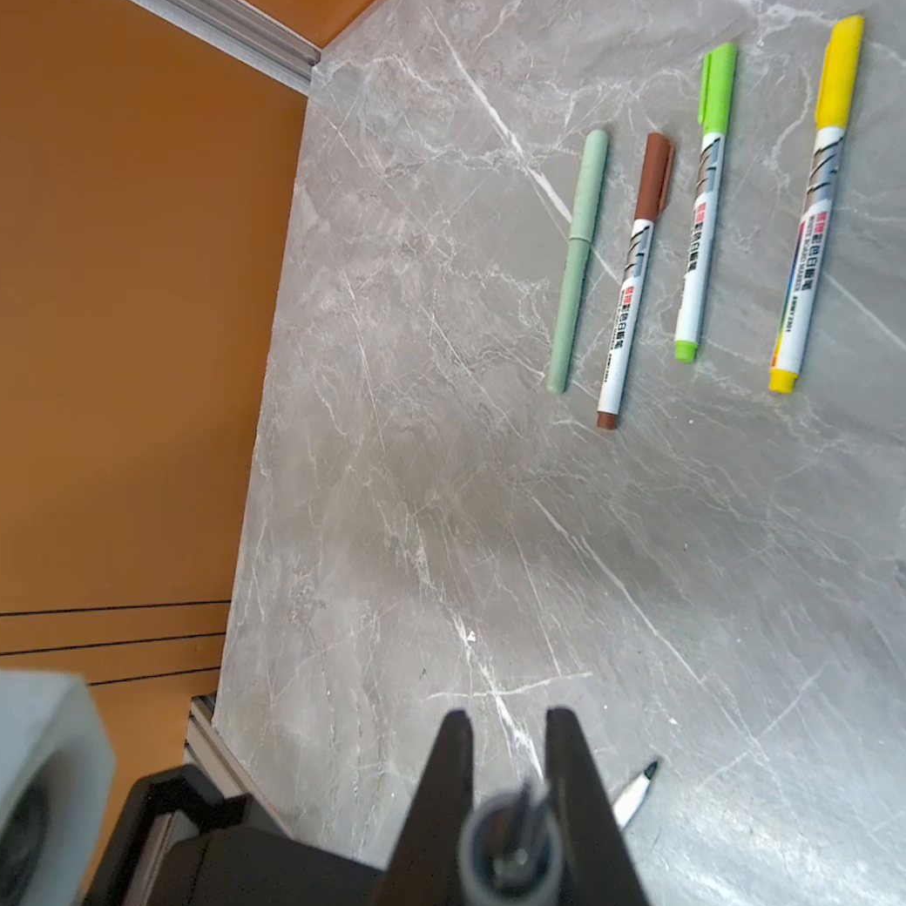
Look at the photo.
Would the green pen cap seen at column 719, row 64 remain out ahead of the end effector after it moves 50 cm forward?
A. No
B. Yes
A
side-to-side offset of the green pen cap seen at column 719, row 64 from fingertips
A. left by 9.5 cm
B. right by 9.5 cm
B
